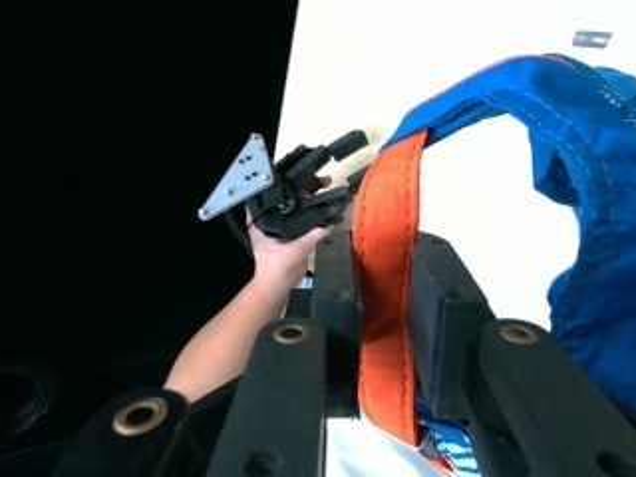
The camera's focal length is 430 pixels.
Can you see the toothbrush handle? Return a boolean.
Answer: false
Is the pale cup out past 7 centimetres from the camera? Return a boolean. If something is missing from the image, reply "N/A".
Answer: N/A
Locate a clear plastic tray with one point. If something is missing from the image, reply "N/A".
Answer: N/A
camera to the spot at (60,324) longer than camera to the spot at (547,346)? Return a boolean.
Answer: true
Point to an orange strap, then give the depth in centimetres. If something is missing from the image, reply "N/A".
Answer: (388,289), 10 centimetres
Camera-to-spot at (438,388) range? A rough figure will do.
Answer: 8 centimetres
